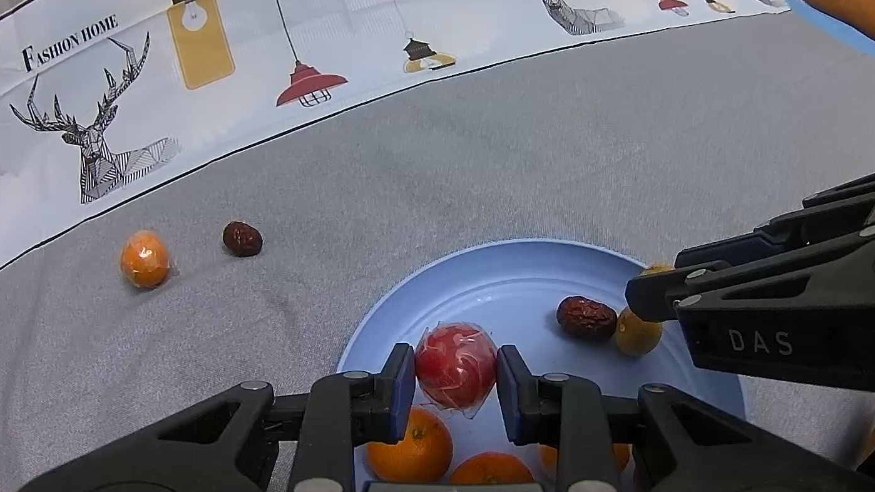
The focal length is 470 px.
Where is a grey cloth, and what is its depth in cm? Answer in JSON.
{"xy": [654, 144], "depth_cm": 38.7}
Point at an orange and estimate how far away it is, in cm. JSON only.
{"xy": [491, 466], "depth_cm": 18.0}
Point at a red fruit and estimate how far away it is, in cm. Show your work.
Position in the image: (456, 356)
Opposite edges: (455, 322), (455, 408)
Apparent span = 408 - 322 = 86 px
True span: about 3.0 cm
Distance from the camera = focal length * true span / apparent span = 470 * 3.0 / 86 = 16.4 cm
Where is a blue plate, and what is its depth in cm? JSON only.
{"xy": [508, 288], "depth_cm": 27.1}
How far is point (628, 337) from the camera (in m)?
0.228
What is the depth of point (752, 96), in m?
0.460
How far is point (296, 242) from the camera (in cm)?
32.0
